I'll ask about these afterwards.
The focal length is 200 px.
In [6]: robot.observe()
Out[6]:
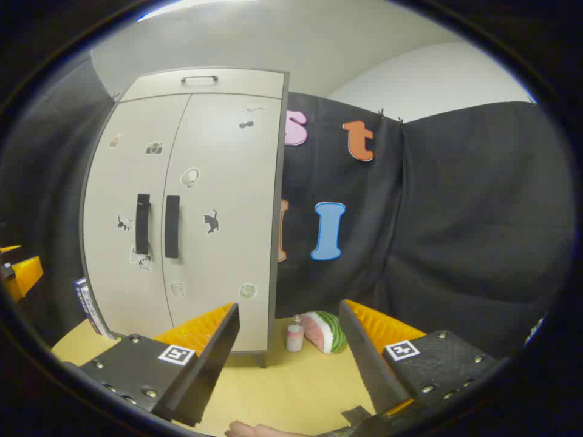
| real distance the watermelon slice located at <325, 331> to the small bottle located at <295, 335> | 130 mm. |
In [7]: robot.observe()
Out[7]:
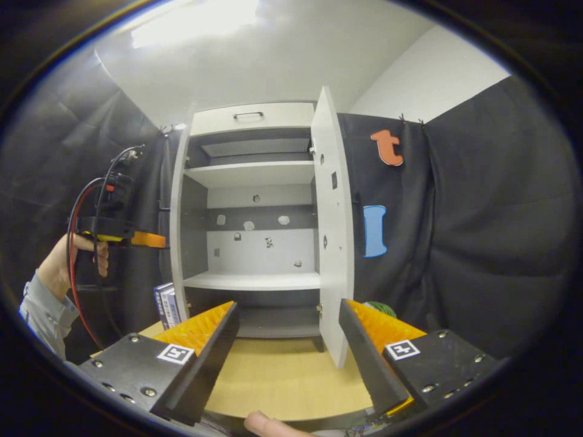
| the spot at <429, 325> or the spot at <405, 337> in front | The spot at <405, 337>. |
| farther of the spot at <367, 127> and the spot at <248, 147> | The spot at <367, 127>. |
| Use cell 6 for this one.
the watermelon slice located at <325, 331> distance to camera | 654 mm. |
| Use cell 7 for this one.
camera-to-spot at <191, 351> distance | 62 mm. |
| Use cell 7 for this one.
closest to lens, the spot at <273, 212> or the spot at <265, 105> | The spot at <265, 105>. |
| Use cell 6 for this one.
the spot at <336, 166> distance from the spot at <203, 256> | 788 mm. |
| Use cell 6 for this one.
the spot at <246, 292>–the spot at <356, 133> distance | 1009 mm. |
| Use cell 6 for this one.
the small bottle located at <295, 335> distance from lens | 610 mm. |
